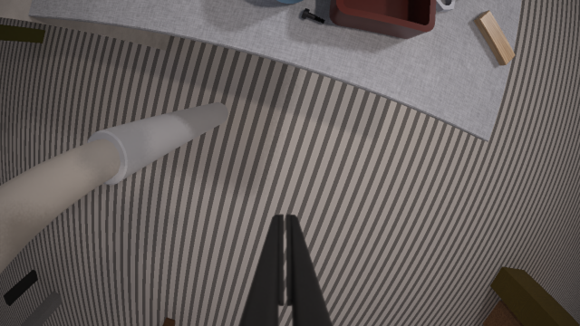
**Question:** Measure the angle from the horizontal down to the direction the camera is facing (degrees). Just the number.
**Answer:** 75

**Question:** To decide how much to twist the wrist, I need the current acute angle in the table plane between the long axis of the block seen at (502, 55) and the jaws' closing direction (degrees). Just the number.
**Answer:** 49

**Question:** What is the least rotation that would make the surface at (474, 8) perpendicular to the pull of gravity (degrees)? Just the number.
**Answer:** 0

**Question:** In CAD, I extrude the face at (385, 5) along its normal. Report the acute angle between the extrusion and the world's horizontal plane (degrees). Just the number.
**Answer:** 90

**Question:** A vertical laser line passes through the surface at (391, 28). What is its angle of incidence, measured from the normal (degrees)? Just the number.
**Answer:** 90

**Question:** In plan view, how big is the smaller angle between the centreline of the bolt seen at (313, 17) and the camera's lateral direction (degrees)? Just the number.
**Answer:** 24

